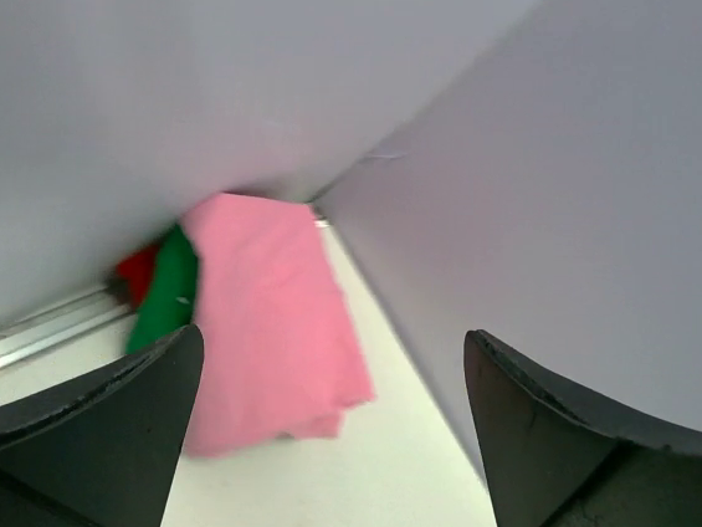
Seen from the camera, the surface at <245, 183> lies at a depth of 462mm.
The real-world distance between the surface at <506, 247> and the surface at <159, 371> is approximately 471mm.
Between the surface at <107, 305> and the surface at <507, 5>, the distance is 455mm.
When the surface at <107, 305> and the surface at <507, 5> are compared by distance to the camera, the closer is the surface at <507, 5>.
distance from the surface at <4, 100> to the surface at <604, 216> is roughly 453mm
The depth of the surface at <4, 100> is 187mm.
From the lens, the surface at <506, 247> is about 532mm away.
